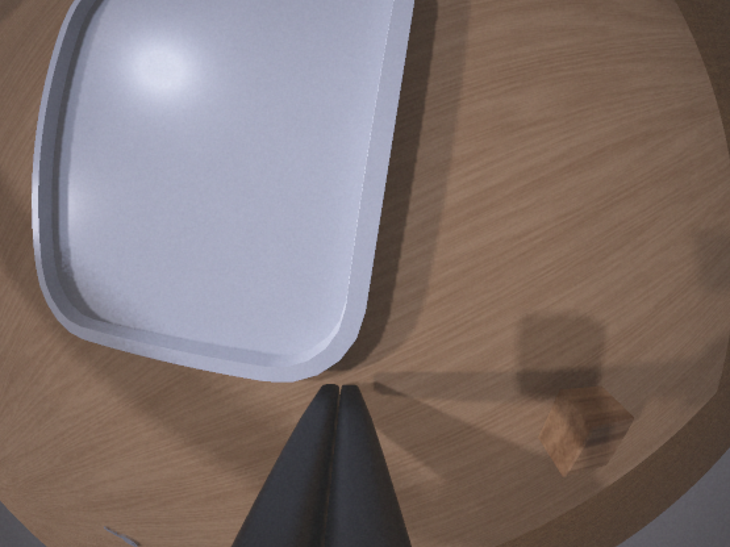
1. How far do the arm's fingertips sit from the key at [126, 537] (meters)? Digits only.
0.325
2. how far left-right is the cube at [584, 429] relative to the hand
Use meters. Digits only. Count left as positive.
-0.106
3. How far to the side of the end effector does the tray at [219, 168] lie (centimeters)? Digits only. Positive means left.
4.0
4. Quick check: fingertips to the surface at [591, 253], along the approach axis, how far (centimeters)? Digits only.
1.3
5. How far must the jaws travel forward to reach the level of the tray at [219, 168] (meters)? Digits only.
0.005
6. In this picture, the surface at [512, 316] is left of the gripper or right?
right
